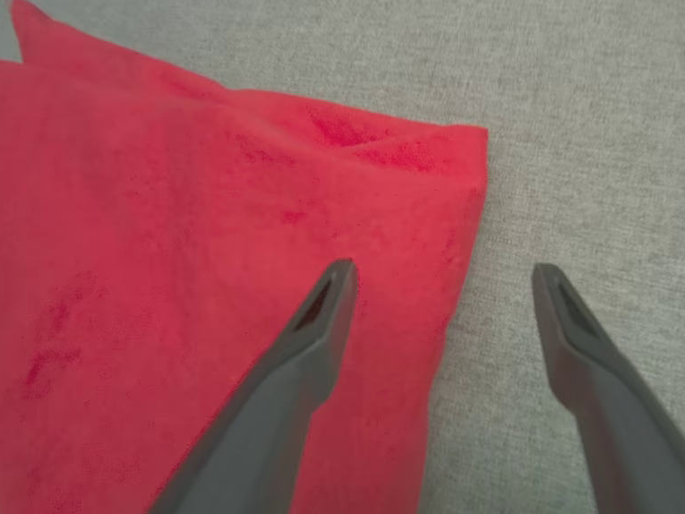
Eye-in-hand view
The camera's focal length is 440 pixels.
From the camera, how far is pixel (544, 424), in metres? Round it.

Its depth is about 0.13 metres.

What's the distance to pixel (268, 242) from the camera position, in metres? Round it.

Pixel (268, 242) sits about 0.13 metres away.

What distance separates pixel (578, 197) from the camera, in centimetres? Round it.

Estimated at 14 centimetres.

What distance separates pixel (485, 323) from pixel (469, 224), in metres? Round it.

0.03 metres

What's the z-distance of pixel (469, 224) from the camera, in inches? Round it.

About 5 inches from the camera.

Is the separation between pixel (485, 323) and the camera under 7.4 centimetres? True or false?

false

